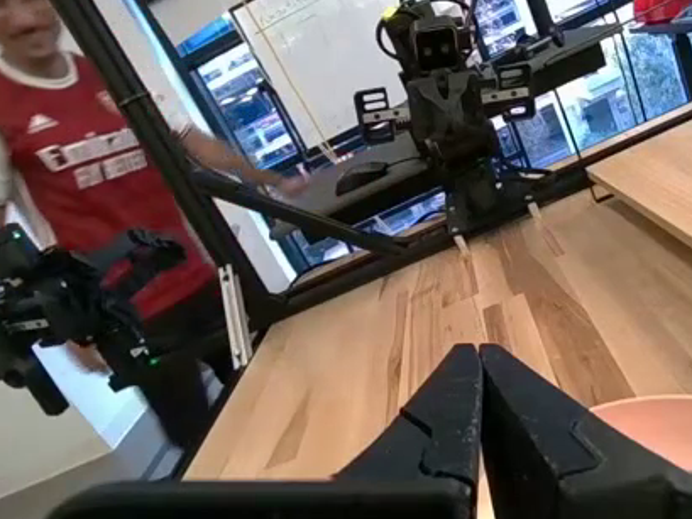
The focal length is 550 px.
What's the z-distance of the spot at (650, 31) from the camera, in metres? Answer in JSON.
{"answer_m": 2.413}

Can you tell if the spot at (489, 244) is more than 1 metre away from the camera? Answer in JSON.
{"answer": false}

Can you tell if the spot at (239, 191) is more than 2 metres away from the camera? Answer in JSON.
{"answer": false}

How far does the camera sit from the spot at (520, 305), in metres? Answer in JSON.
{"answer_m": 0.511}

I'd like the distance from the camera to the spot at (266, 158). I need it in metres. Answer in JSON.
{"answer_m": 3.722}

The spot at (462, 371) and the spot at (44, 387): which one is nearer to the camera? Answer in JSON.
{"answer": "spot at (462, 371)"}

